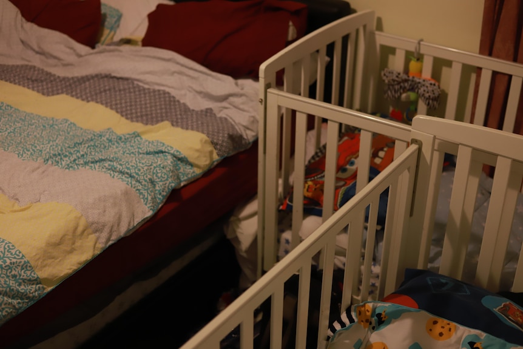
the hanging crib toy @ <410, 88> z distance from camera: 2.9 m
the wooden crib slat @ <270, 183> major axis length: 0.5 m
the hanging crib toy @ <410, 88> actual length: 0.3 m
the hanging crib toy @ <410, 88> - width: 0.2 m
